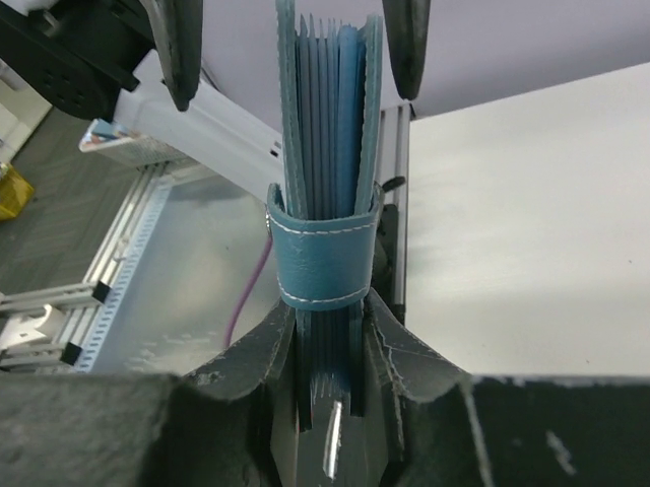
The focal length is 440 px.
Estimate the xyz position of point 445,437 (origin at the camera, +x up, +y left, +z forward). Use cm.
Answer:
(-2.2, -1.4, 4.9)

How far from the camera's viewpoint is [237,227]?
700 mm

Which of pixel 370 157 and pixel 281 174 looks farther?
pixel 281 174

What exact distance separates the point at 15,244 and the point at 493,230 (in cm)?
319.3

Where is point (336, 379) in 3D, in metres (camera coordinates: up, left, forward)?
(-0.036, -0.003, 0.114)

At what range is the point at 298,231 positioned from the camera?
0.09 meters

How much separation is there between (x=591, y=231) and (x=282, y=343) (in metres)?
0.46

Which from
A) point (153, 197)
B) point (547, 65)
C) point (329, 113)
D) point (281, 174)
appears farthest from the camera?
point (153, 197)

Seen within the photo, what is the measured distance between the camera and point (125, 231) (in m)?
0.83

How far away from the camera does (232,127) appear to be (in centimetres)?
37.5

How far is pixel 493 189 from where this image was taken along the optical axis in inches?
21.10

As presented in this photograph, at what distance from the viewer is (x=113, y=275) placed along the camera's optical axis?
2.492 feet

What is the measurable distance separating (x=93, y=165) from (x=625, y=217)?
3259mm

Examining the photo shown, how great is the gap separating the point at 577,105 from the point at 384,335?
0.59 meters

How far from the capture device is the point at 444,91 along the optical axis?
0.68 metres

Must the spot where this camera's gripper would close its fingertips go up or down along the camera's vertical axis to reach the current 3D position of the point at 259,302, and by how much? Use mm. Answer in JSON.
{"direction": "down", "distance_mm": 62}

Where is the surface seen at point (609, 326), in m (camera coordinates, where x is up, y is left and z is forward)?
(-0.075, -0.260, 0.391)

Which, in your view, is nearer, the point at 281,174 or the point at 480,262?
the point at 281,174

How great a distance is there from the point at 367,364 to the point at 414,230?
1.499 feet

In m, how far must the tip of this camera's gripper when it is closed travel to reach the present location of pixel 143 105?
0.28

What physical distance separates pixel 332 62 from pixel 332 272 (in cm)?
4.4

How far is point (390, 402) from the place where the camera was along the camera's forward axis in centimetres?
7.3

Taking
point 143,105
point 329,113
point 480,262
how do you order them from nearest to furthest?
1. point 329,113
2. point 143,105
3. point 480,262

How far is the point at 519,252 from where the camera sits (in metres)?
0.47

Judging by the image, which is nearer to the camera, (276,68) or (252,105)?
(276,68)

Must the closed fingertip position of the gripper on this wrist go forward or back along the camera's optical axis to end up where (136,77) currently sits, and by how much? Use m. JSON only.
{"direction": "forward", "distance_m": 0.193}

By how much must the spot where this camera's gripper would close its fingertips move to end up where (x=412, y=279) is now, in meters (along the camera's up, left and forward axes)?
(-0.025, -0.100, 0.359)
